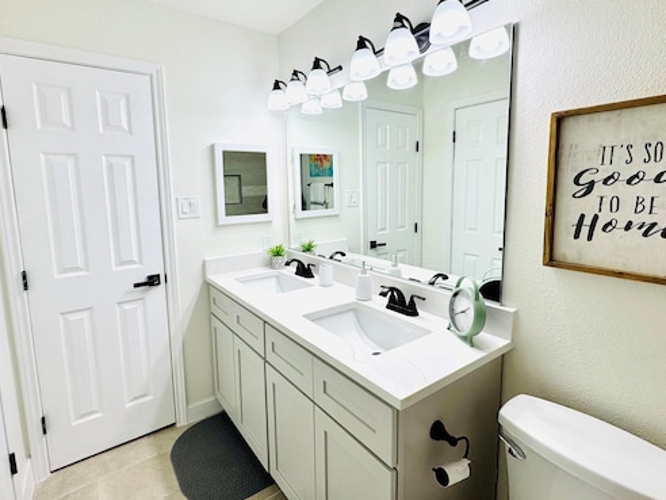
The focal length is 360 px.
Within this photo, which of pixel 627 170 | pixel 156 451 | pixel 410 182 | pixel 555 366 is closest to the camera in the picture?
pixel 627 170

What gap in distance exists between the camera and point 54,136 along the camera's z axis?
5.46 feet

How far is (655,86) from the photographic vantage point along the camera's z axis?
957 millimetres

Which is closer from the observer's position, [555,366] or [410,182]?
[555,366]

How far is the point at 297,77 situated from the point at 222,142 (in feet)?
1.97

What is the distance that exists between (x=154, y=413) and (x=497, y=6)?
2.62 meters

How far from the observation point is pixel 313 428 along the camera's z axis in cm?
137

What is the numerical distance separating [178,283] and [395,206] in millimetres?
1355

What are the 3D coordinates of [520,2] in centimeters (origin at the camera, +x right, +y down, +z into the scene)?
(62, -83, 117)

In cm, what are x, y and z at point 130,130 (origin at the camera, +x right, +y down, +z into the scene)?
(-110, -65, 186)

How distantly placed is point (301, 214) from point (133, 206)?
39.3 inches

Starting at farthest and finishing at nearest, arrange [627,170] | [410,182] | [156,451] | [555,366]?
1. [156,451]
2. [410,182]
3. [555,366]
4. [627,170]

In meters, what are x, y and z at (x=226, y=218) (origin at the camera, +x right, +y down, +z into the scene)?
(-0.68, -0.21, 2.25)

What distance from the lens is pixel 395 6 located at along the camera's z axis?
1.55 meters

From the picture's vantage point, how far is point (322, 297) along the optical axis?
1805mm

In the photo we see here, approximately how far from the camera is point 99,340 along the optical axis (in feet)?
6.34

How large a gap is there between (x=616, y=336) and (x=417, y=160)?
95 centimetres

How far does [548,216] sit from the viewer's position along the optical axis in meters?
1.18

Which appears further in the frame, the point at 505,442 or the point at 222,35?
the point at 222,35

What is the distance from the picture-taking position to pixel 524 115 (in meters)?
1.22

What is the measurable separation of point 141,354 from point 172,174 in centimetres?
105

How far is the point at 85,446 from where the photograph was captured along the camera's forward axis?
1979mm
